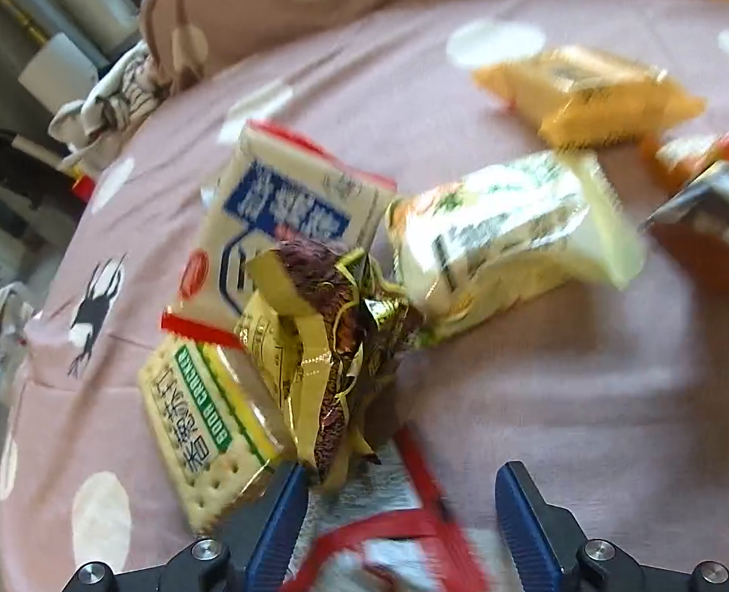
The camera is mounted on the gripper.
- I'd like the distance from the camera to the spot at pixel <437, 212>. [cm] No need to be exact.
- About 14 cm
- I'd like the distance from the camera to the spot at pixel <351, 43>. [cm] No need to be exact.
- About 31 cm
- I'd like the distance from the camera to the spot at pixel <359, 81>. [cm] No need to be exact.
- About 26 cm
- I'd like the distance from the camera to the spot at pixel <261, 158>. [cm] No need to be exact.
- About 15 cm
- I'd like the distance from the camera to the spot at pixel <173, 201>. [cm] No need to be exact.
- About 29 cm
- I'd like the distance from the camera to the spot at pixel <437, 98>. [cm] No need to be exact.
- About 22 cm
